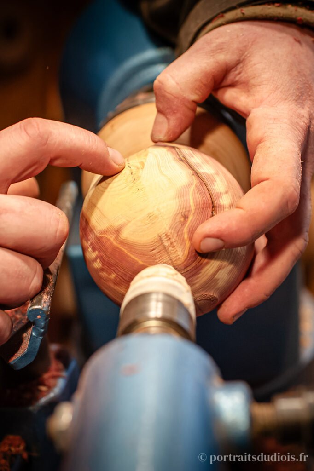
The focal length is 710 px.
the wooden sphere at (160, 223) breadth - 9.0 cm
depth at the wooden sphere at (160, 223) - 35.9 cm
